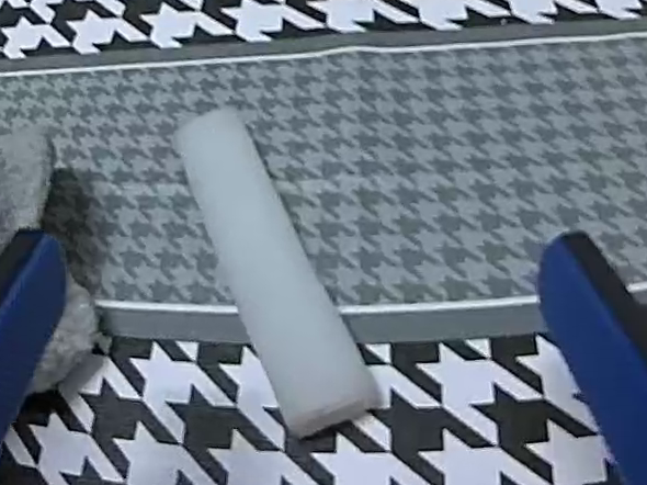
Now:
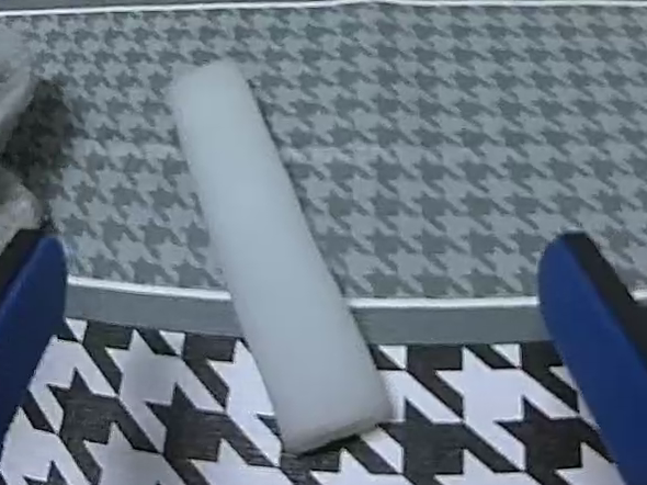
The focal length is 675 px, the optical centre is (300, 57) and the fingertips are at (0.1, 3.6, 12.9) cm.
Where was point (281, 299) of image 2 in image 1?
[280, 308]
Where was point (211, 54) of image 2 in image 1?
[211, 103]
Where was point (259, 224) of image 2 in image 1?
[259, 247]
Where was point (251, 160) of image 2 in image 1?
[251, 193]
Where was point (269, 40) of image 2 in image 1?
[263, 89]
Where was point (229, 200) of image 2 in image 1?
[233, 227]
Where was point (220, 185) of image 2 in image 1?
[224, 216]
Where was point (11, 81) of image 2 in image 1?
[31, 135]
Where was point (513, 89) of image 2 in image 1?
[479, 121]
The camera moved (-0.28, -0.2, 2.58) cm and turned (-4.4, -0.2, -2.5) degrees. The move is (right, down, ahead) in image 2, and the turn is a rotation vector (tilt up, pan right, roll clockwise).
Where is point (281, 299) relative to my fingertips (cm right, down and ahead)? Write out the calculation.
In image 1: (280, 308)
Lens distortion: small
Without the rotation = (280, 308) rotated by (4.4, 0.2, 2.5) degrees = (273, 249)
Disparity in y = 249 - 299 = -50 px
Pixels from centre = 249 - 57 = 192 px
Depth = (focal length * move down - pixels from centre * move ahead) / disparity = (675 * (-0.2) - 192 * 2.58) / (-50) = (-135 - 495.36) / (-50) = -630.36 / (-50) = 12.6 cm
Right of the camera: about -0.4 cm
Down from the camera: about 4.7 cm
From the fingertips = (right, down, depth) - fingertips = (-0.4, 4.7, 12.6) - (0.1, 3.6, 12.9) = (-0.5, 1.1, -0.3) cm
Would closing now pinch that exact spot? yes
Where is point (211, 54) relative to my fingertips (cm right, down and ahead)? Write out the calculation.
In image 1: (211, 103)
Lens distortion: small
Without the rotation = (211, 103) rotated by (4.4, 0.2, 2.5) degrees = (213, 47)
Disparity in y = 47 - 54 = -7 px, too small to triangulate
Depth by eye: about 20.3 cm
Right of the camera = (x - centre x) * depth / focal length = (211 - 300) * 20.3 / 675 = -2.7 cm
Down from the camera = (y - centre y) * depth / focal length = (54 - 57) * 20.3 / 675 = -0.1 cm
From the fingertips = (right, down, depth) - fingertips = (-2.7, -0.1, 20.3) - (0.1, 3.6, 12.9) = (-2.8, -3.7, 7.4) cm
Would closing now pinch that exact spot? no
